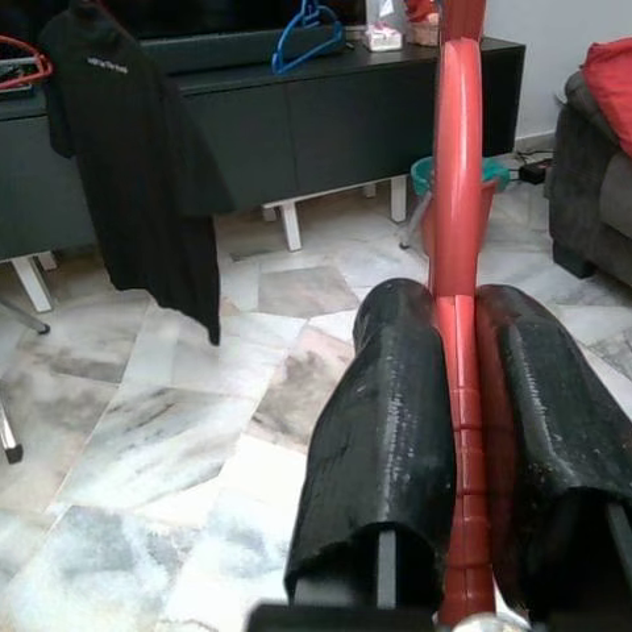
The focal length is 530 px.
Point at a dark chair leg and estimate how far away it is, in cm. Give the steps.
Location: (566, 260)
Edge pixels: (553, 251), (592, 274)
Span in the image = √((592 − 553)² + (274 − 251)²) = 45 px
True span ≈ 11.8 cm
Depth = focal length × true span / span in the image = 530 × 11.8 / 45 = 139.0 cm
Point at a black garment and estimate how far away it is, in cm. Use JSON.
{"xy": [154, 187], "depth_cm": 103.2}
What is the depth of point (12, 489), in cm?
98.0
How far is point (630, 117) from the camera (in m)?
1.089
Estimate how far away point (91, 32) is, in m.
0.883
